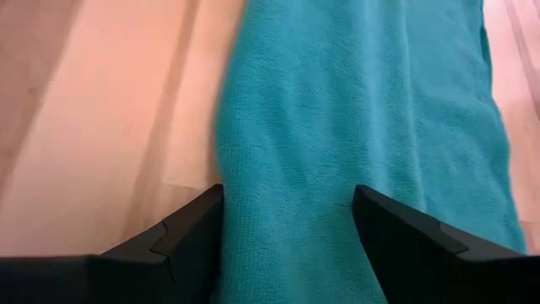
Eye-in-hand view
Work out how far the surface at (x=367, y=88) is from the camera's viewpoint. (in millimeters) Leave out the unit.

133

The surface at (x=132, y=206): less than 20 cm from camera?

yep

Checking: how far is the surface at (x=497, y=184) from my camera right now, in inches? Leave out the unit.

6.6

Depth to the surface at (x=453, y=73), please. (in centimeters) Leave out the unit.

18.1

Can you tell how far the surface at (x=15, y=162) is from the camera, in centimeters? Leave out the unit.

8.0

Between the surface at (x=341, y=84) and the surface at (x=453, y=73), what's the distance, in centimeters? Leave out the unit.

10.4

